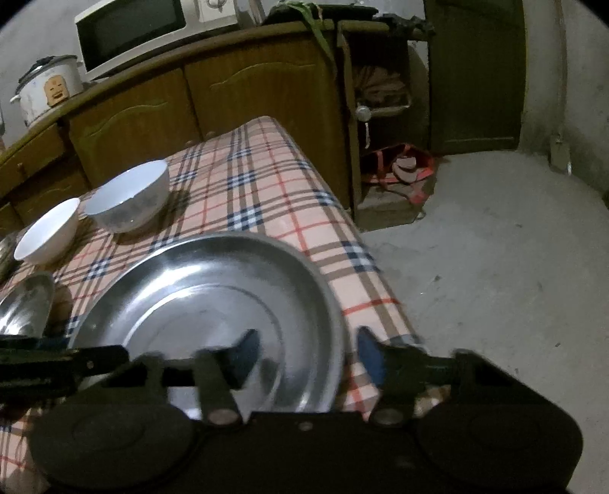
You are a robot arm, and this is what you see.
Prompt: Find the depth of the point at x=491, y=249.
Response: The point at x=491, y=249 sits about 81.8cm away.

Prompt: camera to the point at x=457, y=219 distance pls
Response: I'd say 95.3cm.

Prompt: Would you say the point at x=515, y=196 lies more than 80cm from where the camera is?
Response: yes

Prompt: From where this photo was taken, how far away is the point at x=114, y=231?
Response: That's 28.8cm.

